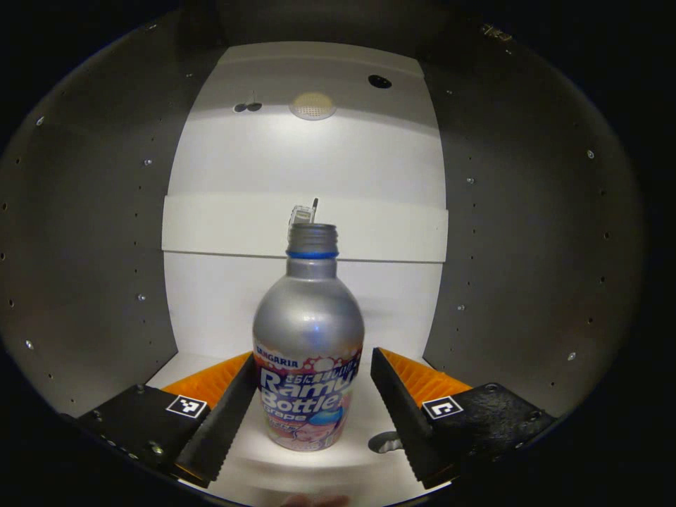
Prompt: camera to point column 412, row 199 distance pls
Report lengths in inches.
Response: 9.6in

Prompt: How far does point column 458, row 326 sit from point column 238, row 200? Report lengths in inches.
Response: 11.0in

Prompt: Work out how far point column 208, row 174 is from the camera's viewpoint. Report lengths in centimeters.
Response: 21.4cm

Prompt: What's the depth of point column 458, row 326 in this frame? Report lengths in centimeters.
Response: 20.0cm

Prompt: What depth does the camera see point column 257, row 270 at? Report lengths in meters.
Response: 0.224m

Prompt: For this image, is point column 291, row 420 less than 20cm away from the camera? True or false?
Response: True

